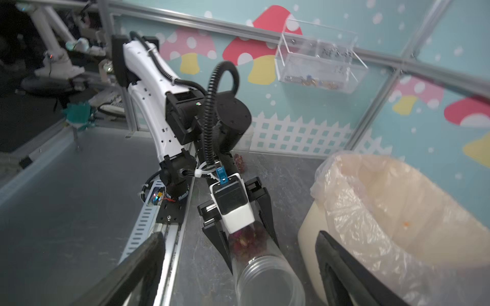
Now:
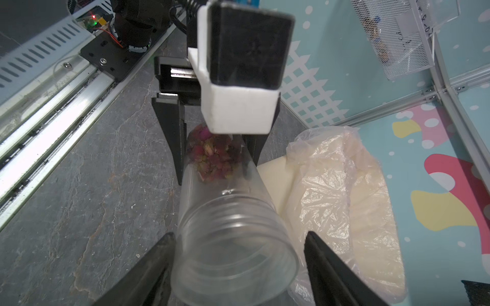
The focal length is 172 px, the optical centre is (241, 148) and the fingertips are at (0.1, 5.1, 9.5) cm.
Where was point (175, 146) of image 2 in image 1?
[223, 250]
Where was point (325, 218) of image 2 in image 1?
[359, 231]
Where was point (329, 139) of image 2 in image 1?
[327, 171]
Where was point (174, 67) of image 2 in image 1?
[207, 206]
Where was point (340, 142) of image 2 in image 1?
[336, 168]
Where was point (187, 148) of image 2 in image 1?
[230, 247]
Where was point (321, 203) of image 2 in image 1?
[349, 221]
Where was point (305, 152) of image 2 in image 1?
[320, 190]
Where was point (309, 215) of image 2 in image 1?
[347, 236]
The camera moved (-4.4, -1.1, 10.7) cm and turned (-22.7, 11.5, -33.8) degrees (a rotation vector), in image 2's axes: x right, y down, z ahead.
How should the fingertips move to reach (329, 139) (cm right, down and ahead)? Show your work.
Same point in image 1: (327, 171)
Lens distortion: small
With the camera's turn undone = (327, 171) rotated by (22.7, -11.5, 33.8) degrees = (282, 138)
Shift in x = 282 - 329 = -47 px
Pixels from centre = 282 - 241 = 41 px
Depth = (focal length * move right - pixels from centre * move ahead) / shift = (172 * (-4.4) - 41 * 10.7) / (-47) = (-756.8 - 438.7) / (-47) = -1195.5 / (-47) = 25.4 cm
Right of the camera = (x - centre x) * depth / focal length = (329 - 241) * 25.4 / 172 = 13.0 cm
Down from the camera = (y - centre y) * depth / focal length = (139 - 148) * 25.4 / 172 = -1.3 cm
Offset = (right, down, depth) - fingertips = (13.0, -1.3, 25.4) - (0.1, 5.1, 9.5) = (12.9, -6.4, 15.9) cm
Would closing now pinch that exact spot? no
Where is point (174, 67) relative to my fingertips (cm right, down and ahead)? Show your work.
Same point in image 1: (207, 206)
Lens distortion: small, but non-square pixels can throw off triangulation
Estimated depth: about 13.4 cm
Right of the camera: about -5.2 cm
Down from the camera: about -5.9 cm
Offset = (right, down, depth) - fingertips = (-5.2, -5.9, 13.4) - (0.1, 5.1, 9.5) = (-5.3, -11.0, 3.9) cm
Would closing now pinch that exact spot? no
